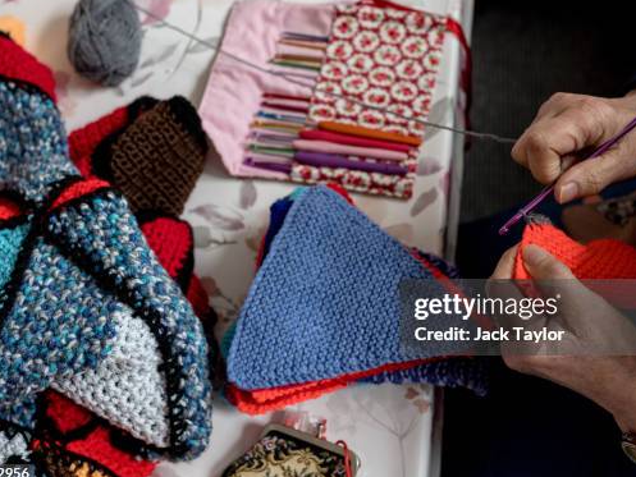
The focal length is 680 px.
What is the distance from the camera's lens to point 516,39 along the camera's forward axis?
152 centimetres

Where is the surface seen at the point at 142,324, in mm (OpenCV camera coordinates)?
(-156, 76, 607)

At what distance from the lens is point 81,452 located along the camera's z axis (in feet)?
2.10

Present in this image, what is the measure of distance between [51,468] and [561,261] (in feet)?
1.66

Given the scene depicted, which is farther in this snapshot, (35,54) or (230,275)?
(35,54)

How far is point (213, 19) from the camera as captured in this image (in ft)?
3.13

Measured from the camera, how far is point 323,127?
0.84m

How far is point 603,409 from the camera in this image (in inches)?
28.0

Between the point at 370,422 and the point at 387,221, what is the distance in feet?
0.76

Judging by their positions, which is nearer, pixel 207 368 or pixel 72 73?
pixel 207 368

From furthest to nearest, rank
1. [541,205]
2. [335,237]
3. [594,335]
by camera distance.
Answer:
[541,205]
[335,237]
[594,335]

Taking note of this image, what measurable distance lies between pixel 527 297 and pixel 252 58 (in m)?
0.50

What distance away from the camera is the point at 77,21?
88 cm

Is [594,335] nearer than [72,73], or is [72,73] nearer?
[594,335]

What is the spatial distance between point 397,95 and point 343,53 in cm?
10

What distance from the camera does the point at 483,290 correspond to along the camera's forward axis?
2.20 ft

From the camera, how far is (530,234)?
63 cm

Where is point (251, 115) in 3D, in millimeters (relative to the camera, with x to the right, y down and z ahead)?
(-86, -159, 880)

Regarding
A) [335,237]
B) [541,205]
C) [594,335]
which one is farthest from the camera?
[541,205]

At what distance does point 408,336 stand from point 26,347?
344 millimetres

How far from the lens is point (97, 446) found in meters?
0.65

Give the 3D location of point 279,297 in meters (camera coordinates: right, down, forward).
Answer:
(-0.04, 0.06, 0.67)

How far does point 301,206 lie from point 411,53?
29cm
